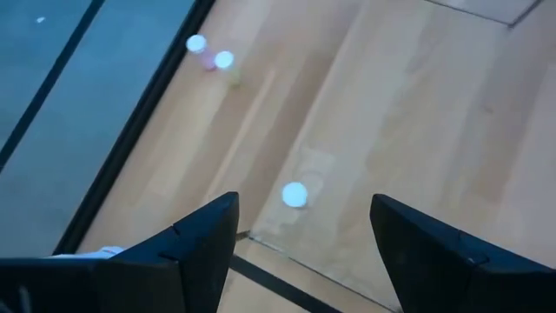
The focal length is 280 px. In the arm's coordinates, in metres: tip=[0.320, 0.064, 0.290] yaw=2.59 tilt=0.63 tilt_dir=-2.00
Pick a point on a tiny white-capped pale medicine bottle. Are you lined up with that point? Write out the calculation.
Tiny white-capped pale medicine bottle: pixel (295, 195)
Where the gripper would land, going straight down: (307, 228)
Offset right in the picture ≈ -0.011 m
Offset up in the picture ≈ 0.033 m
Picture right, in the arm's axes = (cos(yaw), sin(yaw)) = (cos(2.59), sin(2.59)) = (-0.852, 0.524)
Picture up, in the arm's axes = (-sin(yaw), cos(yaw)) = (-0.524, -0.852)
Move = offset right × picture right + offset up × picture up = -0.011 × (-0.852, 0.524) + 0.033 × (-0.524, -0.852) = (-0.008, -0.034) m
Goal = tip + move = (0.320, 0.064) + (-0.008, -0.034) = (0.312, 0.030) m
Distance to move = √((-0.008)² + (-0.034)²) = 0.035 m
Lined up (within 0.02 m)? 0.035 ≥ 0.02, so no
